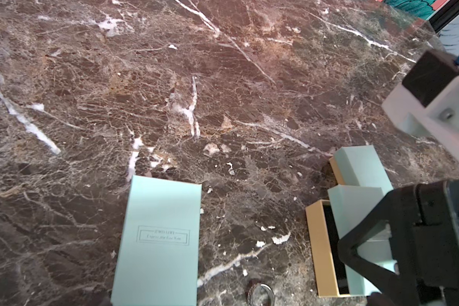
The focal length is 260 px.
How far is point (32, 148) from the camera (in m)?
0.193
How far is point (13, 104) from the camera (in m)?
0.201
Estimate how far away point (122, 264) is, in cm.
15.9
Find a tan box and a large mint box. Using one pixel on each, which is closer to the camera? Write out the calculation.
Tan box: pixel (326, 278), depth ≈ 22.5 cm
Large mint box: pixel (155, 283), depth ≈ 16.2 cm
Compare the depths: 16.2 < 22.5
Closer: large mint box
